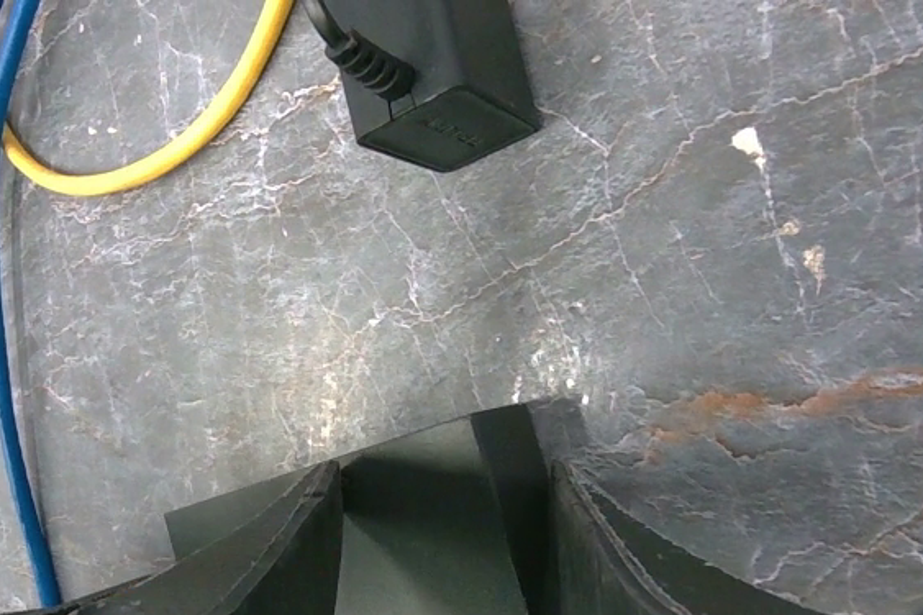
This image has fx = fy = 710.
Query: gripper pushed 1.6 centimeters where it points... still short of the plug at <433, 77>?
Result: yes
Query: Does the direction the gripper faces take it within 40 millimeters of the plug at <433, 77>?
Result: no
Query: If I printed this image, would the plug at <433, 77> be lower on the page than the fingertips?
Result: no
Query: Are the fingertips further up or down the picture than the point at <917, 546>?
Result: up
